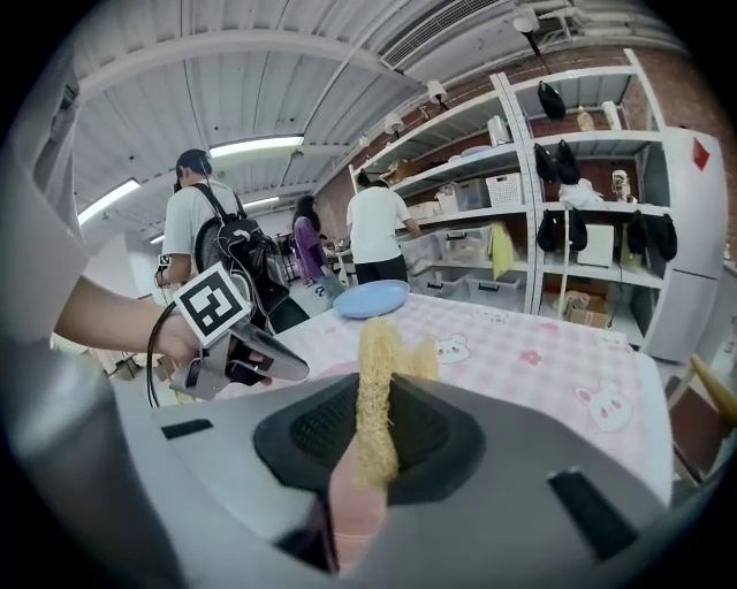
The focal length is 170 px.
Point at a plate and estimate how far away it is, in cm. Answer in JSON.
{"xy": [372, 299], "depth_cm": 58.8}
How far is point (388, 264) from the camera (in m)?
1.341
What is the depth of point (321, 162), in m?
3.383
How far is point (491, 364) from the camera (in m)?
0.230
